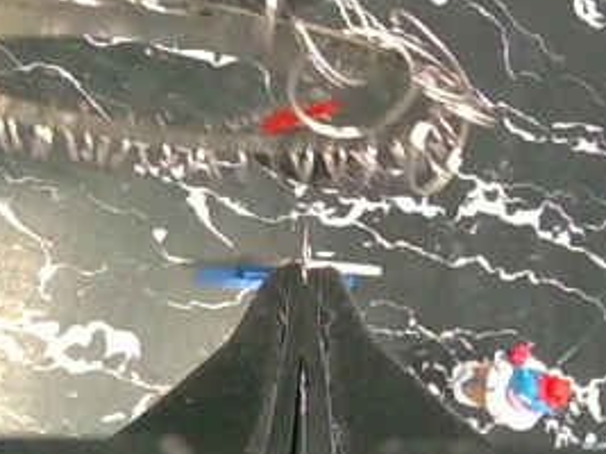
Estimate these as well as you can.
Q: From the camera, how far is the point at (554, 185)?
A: ~57.4 cm
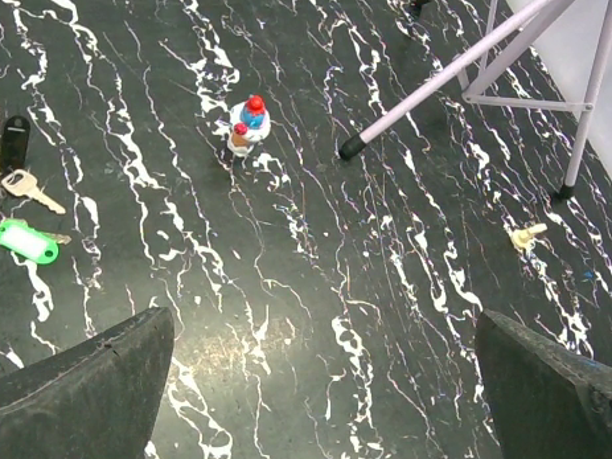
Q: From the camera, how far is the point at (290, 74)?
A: ~62.7 cm
